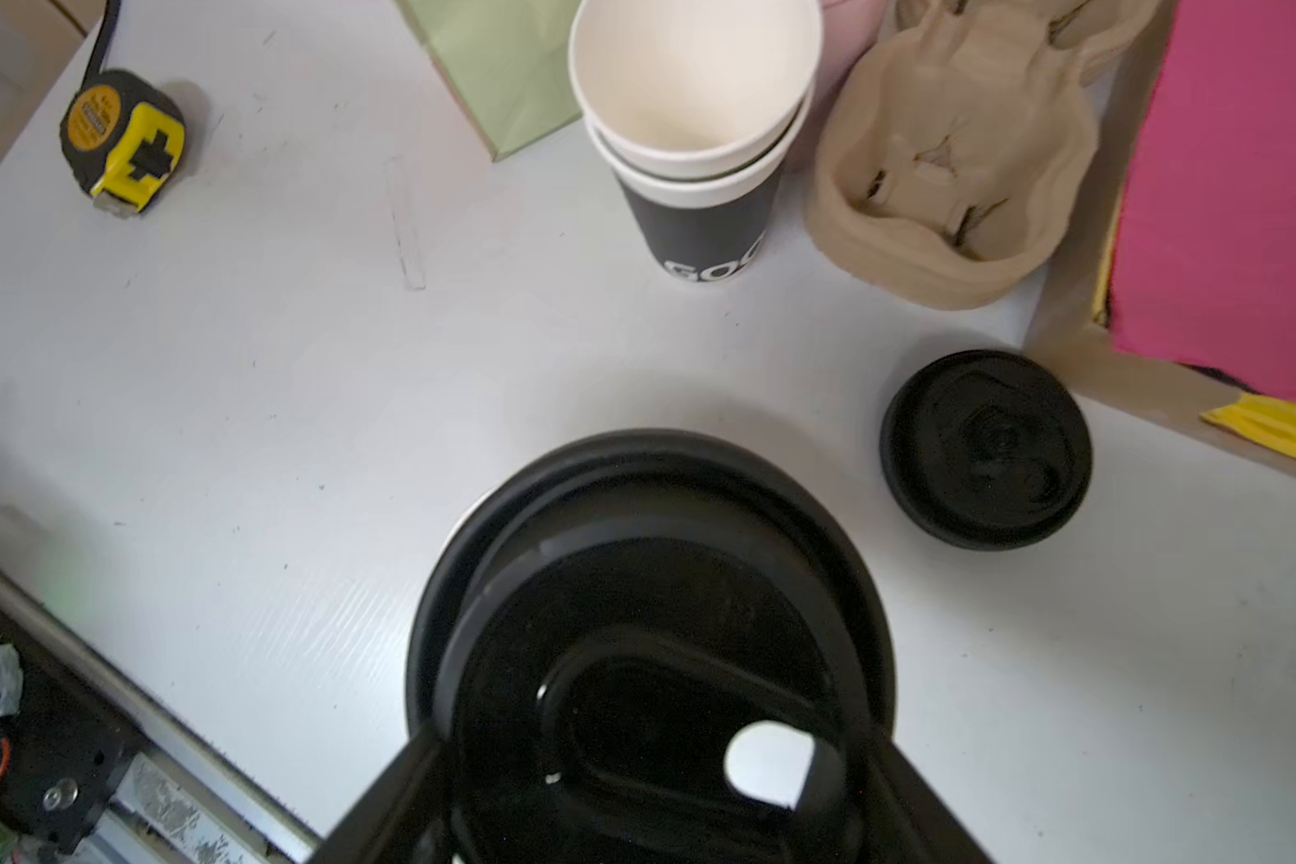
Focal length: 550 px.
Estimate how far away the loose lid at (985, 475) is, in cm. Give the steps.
Actual size: about 8.7 cm
Edges: (985, 349), (985, 550)
Size in pixels = 550 - 349 = 201 px
Depth = focal length * actual size / size in pixels = 550 * 8.7 / 201 = 23.8 cm
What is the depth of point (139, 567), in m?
0.321
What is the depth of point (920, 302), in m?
0.249
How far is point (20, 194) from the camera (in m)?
0.388
